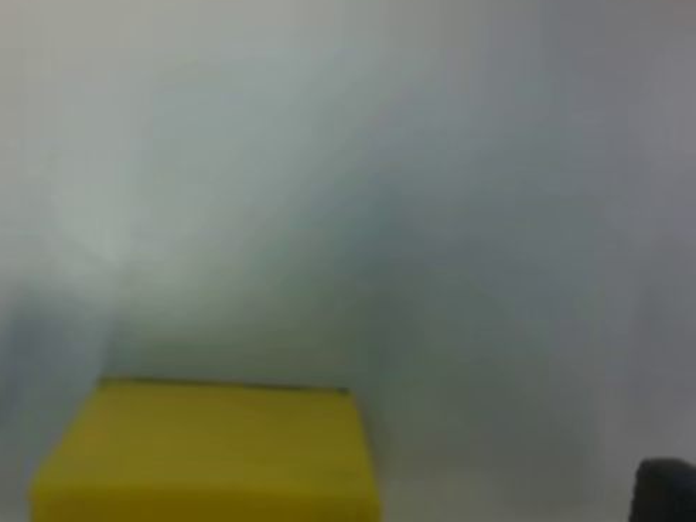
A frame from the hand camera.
[request] whats the distance gripper tips -> the yellow cube located at (204,501)
Roughly is fine. Say it as you would aloud.
[reply] three centimetres
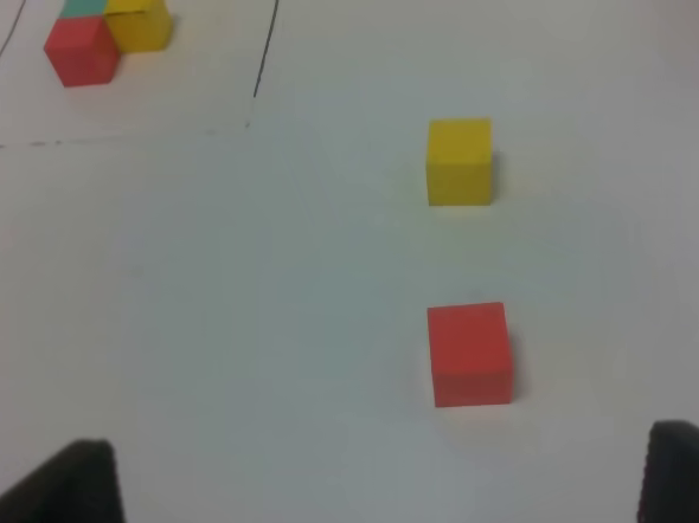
[request] whats the distance gripper tips -> the red cube located at (469,353)
Roughly is fine. Say it as you would aloud.
[reply] twenty-five centimetres
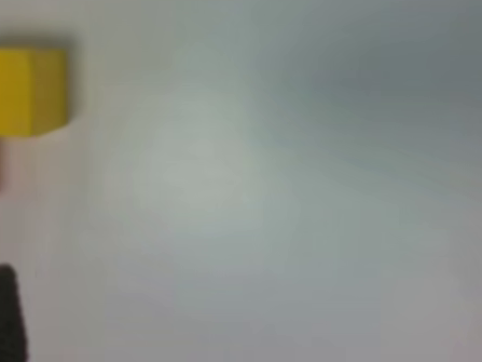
[request] whats the distance gripper tips -> the yellow cube located at (0,90)
Roughly is fine. Say it as you would aloud.
[reply] twenty centimetres
